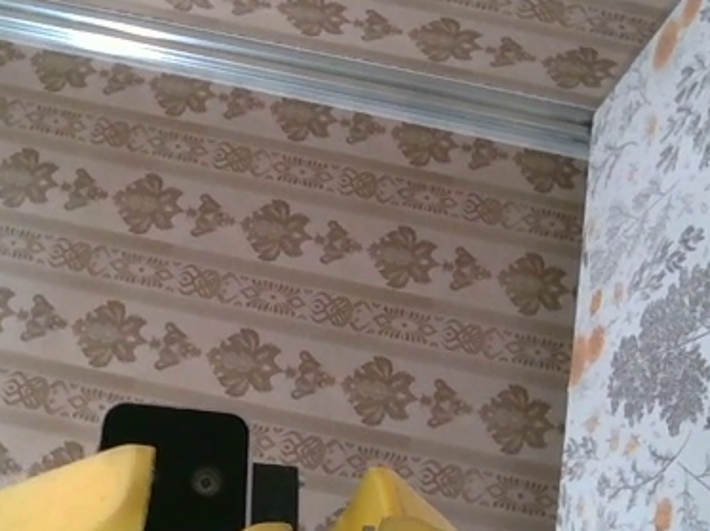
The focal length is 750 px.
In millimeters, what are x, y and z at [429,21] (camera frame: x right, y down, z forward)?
(72, -237, 731)

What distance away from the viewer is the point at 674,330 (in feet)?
1.590

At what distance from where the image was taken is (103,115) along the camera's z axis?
0.796 meters

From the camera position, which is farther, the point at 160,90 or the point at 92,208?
the point at 160,90

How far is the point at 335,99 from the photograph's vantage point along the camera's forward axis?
0.820 metres

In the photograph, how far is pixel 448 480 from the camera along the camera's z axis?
708 mm

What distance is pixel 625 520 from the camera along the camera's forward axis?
0.494m

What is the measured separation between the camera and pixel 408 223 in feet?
2.589

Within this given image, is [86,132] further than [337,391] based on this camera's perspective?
Yes

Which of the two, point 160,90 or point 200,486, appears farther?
point 160,90

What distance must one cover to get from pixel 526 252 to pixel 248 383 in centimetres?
31.9

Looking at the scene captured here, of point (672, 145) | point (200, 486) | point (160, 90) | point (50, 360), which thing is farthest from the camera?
point (160, 90)

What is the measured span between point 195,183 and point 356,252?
18.6 centimetres

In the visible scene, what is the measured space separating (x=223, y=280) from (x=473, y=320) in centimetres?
25.6

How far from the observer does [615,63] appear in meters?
0.741

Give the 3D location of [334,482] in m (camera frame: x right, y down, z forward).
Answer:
(-0.020, 0.205, 0.697)

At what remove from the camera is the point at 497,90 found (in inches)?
31.95

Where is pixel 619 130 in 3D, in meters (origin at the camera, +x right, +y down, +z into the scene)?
(0.233, -0.119, 0.667)

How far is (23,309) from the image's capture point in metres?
0.720

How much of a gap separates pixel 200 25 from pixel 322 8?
146 millimetres

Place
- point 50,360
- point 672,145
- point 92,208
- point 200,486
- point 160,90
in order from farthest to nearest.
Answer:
1. point 160,90
2. point 92,208
3. point 50,360
4. point 672,145
5. point 200,486

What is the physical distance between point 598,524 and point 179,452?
0.418 m

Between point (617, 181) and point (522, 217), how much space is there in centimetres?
16.5
